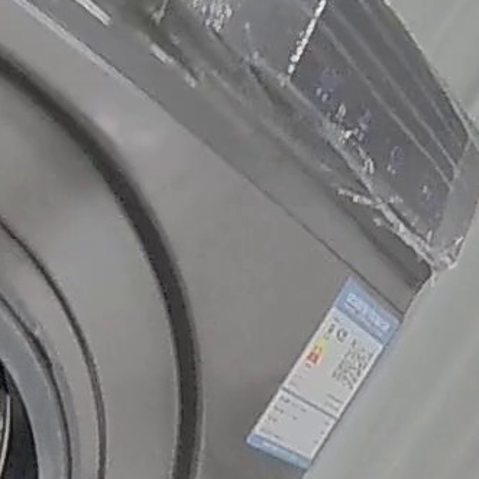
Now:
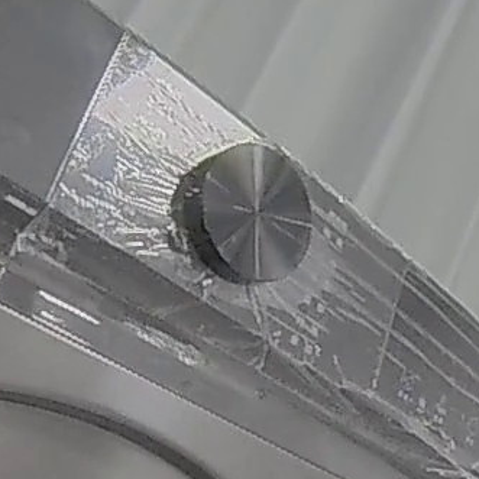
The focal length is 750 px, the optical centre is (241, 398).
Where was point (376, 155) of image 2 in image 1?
out of view
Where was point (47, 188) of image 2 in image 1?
out of view
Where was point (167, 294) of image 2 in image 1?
out of view
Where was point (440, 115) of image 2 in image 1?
out of view
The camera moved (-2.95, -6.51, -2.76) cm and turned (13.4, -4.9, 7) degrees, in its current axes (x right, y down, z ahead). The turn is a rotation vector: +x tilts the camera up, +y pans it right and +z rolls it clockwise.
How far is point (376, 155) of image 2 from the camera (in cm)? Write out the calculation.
Match in image 1: out of view, so can't triangulate
Estimated depth ≈ 106.9 cm
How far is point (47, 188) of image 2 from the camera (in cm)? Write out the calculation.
Match in image 1: out of view, so can't triangulate
Estimated depth ≈ 26.1 cm
